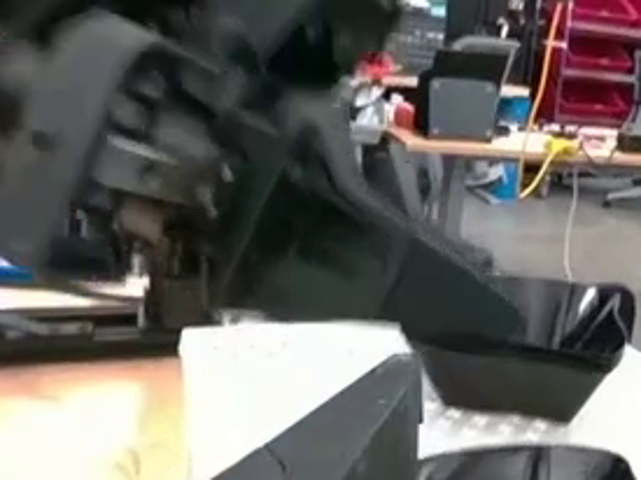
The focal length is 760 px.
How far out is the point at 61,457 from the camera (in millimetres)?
511

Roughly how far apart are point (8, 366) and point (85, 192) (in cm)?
49.4

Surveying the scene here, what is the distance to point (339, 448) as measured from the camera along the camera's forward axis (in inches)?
2.94

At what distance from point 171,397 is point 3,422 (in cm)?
10.5

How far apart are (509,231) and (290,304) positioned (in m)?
3.633

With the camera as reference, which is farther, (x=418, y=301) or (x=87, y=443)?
(x=87, y=443)

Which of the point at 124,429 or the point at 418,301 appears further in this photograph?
the point at 124,429

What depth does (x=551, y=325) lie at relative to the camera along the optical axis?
309 millimetres

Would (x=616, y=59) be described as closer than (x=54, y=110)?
No

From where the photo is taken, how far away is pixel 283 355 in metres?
0.349

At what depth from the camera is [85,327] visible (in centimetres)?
64.2

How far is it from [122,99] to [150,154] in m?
0.015

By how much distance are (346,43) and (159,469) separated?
0.343 metres

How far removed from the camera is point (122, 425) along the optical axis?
0.548 metres

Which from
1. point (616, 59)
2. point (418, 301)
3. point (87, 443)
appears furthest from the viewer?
point (616, 59)

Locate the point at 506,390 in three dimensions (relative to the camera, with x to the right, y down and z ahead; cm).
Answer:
(7.1, 5.7, 28.0)

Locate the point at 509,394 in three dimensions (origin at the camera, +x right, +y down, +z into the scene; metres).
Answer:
(0.072, 0.059, 0.281)

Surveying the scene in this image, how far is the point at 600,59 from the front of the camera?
14.664ft

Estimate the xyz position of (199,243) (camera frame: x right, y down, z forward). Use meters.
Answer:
(-0.030, 0.001, 0.206)

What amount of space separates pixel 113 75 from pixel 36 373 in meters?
0.491

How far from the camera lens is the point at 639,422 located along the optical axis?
290mm

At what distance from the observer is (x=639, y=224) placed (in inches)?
156.35

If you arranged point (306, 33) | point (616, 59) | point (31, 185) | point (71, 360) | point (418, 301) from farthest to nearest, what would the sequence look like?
point (616, 59) > point (71, 360) > point (306, 33) > point (418, 301) > point (31, 185)
